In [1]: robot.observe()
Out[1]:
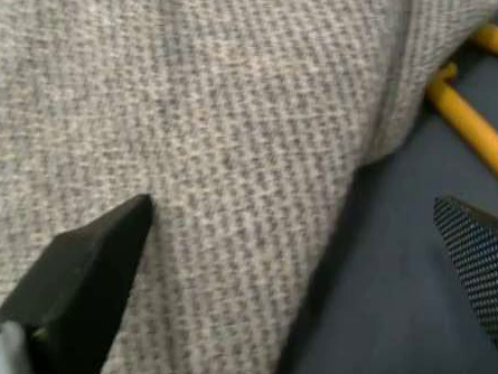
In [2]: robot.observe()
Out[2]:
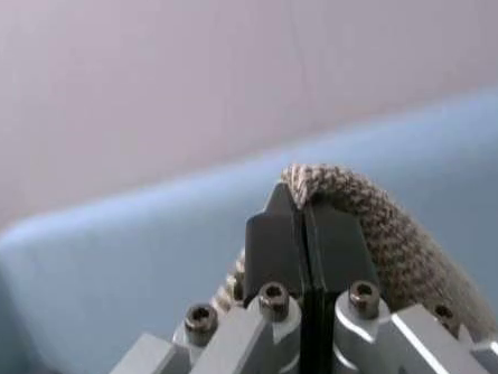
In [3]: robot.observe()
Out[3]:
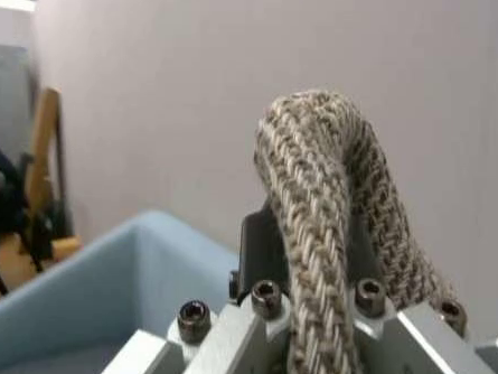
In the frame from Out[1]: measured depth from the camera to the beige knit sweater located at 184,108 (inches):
5
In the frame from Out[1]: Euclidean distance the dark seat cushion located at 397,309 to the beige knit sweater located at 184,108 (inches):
4
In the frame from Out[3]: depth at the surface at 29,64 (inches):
159
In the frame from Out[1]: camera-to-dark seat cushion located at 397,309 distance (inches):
5
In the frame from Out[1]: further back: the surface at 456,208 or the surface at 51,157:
surface at 51,157
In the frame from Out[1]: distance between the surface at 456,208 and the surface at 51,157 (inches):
6
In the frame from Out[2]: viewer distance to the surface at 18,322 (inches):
48
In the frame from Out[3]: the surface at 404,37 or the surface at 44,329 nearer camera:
surface at 404,37
